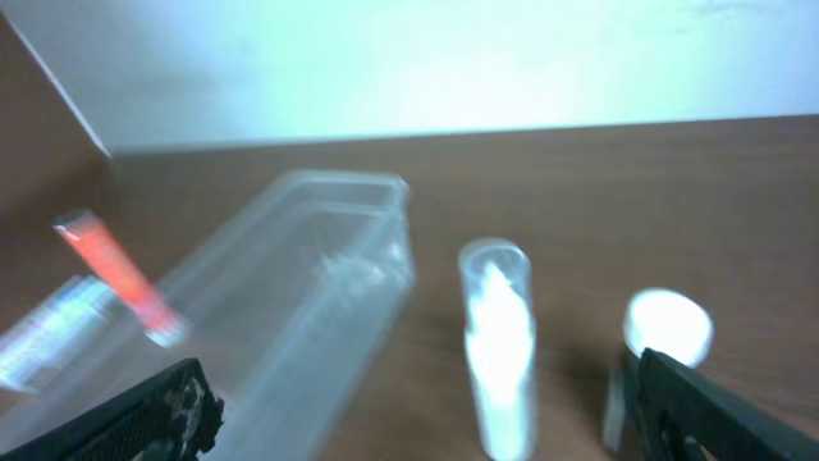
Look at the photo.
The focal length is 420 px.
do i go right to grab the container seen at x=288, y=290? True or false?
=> false
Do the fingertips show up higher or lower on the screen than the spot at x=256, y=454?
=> higher
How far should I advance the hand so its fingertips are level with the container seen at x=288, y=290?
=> approximately 0.28 m
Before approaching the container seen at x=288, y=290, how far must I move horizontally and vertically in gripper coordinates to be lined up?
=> 0.12 m left, 0.16 m down
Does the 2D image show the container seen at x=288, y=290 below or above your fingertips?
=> above
